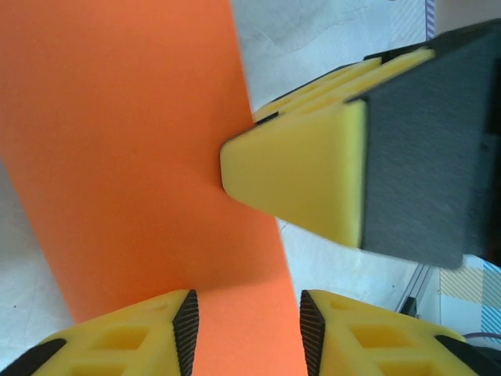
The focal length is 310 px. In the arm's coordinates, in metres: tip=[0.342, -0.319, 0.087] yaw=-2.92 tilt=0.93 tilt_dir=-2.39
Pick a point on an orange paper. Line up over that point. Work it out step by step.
Orange paper: pixel (99, 166)
Where the gripper would land: (135, 265)
Offset right in the picture ≈ -0.030 m
Offset up in the picture ≈ 0.042 m
Picture right, in the arm's axes = (cos(yaw), sin(yaw)) = (cos(-2.92), sin(-2.92)) = (-0.976, -0.220)
Picture up, in the arm's axes = (-sin(yaw), cos(yaw)) = (0.220, -0.976)
Move = offset right * picture right + offset up * picture up = -0.030 * (-0.976, -0.220) + 0.042 * (0.220, -0.976) = (0.039, -0.034) m
New position = tip + move = (0.342, -0.319) + (0.039, -0.034) = (0.381, -0.353) m
Distance to move = sqrt(0.039^2 + (-0.034)^2) = 0.052 m
Already lined up (within 0.02 m)? 0.052 >= 0.02, so no
